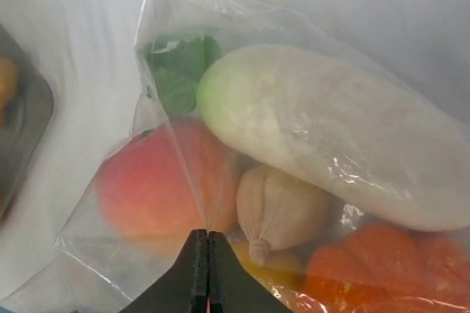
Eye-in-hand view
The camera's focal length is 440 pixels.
To grab the white radish, should the gripper move toward the right or left side of the image? Return JSON. -> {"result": "right"}
If this photo were printed mirror-reversed across a two-page spread, which page would the white radish be on, left or right? Return JSON. -> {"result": "left"}
